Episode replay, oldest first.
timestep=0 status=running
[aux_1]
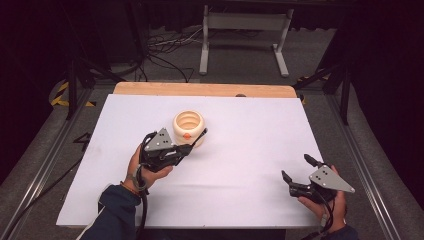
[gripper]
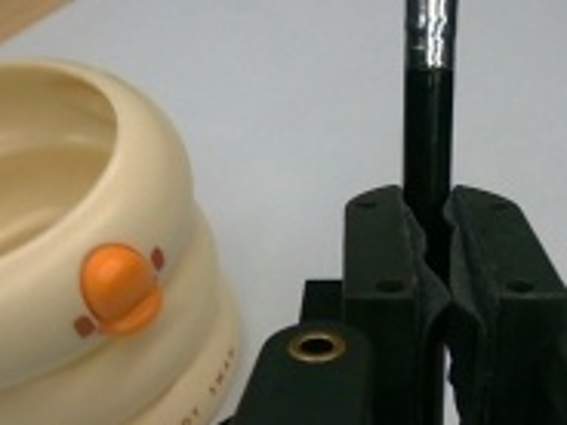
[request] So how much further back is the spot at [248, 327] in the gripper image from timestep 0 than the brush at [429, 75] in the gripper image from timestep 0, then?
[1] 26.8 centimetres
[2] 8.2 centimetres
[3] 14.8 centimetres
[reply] [3] 14.8 centimetres
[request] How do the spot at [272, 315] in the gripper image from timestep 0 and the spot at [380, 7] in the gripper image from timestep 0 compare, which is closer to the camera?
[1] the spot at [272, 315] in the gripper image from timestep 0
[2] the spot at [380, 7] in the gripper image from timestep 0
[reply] [1] the spot at [272, 315] in the gripper image from timestep 0
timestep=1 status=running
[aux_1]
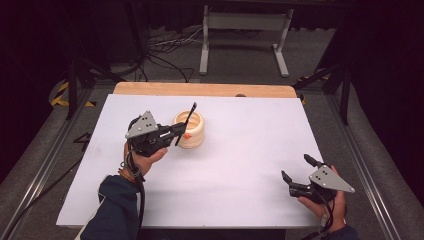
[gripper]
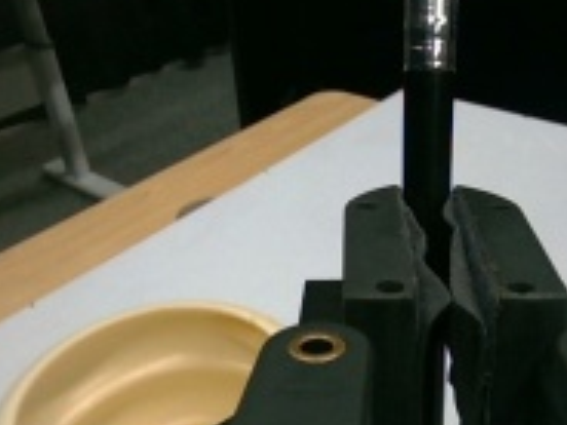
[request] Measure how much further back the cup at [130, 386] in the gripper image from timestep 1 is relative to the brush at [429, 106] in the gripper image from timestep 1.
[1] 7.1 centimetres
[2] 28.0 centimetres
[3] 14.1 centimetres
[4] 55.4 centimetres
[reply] [3] 14.1 centimetres
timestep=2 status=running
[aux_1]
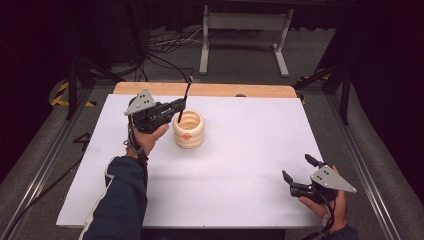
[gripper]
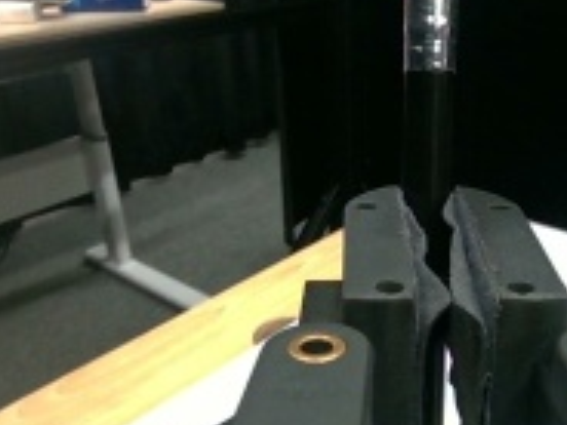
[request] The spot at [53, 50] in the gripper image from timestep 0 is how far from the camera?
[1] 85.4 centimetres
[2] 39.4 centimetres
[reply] [2] 39.4 centimetres
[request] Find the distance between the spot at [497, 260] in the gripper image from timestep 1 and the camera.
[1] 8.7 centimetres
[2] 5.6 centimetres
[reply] [1] 8.7 centimetres
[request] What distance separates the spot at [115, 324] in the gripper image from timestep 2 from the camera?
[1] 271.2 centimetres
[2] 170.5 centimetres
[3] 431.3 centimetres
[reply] [2] 170.5 centimetres
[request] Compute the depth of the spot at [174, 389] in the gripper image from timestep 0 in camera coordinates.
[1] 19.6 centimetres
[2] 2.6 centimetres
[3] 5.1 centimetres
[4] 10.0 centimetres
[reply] [1] 19.6 centimetres
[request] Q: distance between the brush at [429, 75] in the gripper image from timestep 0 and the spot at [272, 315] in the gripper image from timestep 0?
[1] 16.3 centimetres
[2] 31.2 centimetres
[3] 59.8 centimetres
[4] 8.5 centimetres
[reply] [1] 16.3 centimetres
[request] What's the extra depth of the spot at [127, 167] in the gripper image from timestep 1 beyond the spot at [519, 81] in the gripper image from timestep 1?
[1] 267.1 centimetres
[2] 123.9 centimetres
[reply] [2] 123.9 centimetres
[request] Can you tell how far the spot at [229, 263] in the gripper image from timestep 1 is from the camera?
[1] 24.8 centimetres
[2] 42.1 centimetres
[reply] [2] 42.1 centimetres
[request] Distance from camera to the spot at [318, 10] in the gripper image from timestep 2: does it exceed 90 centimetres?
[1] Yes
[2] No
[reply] [1] Yes
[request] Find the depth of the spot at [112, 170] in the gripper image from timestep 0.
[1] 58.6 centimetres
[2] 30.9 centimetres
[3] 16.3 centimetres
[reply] [3] 16.3 centimetres
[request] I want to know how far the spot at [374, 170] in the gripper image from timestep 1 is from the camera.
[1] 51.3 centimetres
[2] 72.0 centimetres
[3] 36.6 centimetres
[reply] [1] 51.3 centimetres
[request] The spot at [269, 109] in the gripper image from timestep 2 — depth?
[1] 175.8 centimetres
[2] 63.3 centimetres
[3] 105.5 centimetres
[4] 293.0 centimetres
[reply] [4] 293.0 centimetres
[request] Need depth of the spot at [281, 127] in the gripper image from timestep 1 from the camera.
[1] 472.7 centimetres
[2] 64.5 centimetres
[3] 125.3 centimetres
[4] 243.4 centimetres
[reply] [2] 64.5 centimetres
